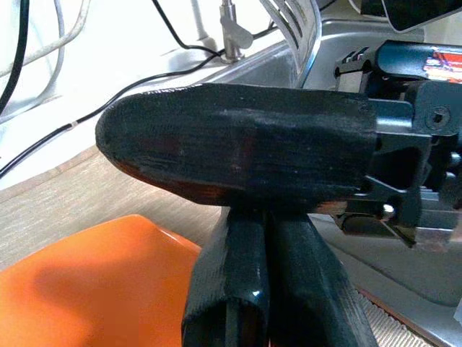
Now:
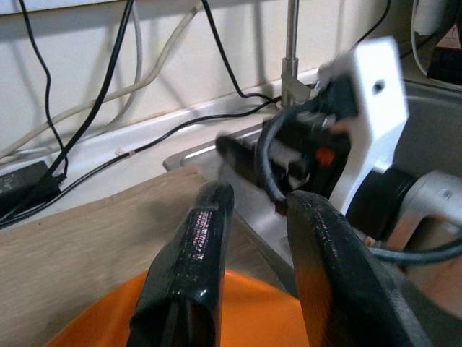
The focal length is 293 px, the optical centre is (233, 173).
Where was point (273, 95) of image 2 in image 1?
[217, 49]
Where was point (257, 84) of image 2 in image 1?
[198, 39]
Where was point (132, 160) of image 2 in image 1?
[75, 131]
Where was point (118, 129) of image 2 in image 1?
[52, 100]
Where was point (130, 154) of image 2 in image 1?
[72, 125]
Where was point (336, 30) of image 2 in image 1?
out of view
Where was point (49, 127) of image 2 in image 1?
out of view
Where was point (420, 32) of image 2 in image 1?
out of view
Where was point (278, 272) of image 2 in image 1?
hidden
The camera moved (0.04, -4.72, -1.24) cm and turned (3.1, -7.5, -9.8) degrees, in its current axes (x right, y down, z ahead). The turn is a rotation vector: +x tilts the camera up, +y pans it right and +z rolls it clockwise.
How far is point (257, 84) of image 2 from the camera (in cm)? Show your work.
In image 1: (198, 39)
Lens distortion: small
Without the rotation = (198, 39) rotated by (-3.1, 7.5, 9.8) degrees = (258, 57)
Shift in y = 57 - 84 = -27 px
Pixels from centre = 57 - 173 = -116 px
Depth = (focal length * move down - pixels from centre * move ahead) / shift = (293 * (-4.72) - (-116) * (-1.24)) / (-27) = (-1382.96 - 143.84) / (-27) = -1526.8 / (-27) = 56.5 cm
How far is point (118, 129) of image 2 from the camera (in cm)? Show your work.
In image 1: (52, 100)
Lens distortion: small
Without the rotation = (52, 100) rotated by (-3.1, 7.5, 9.8) degrees = (115, 96)
Shift in y = 96 - 129 = -33 px
Pixels from centre = 96 - 173 = -77 px
Depth = (focal length * move down - pixels from centre * move ahead) / shift = (293 * (-4.72) - (-77) * (-1.24)) / (-33) = (-1382.96 - 95.48) / (-33) = -1478.44 / (-33) = 44.8 cm
